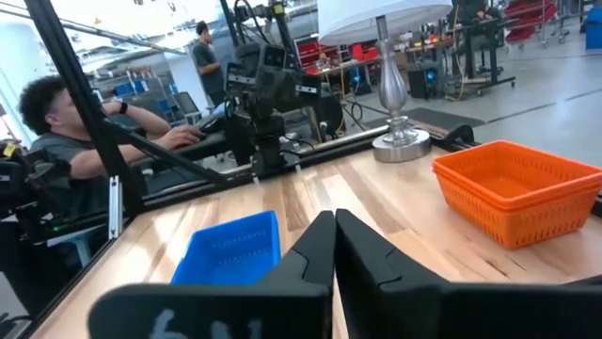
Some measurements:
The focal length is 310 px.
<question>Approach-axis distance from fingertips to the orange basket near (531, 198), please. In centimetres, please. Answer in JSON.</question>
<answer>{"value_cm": 17.7}</answer>
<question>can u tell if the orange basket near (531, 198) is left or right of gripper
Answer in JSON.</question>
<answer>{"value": "right"}</answer>
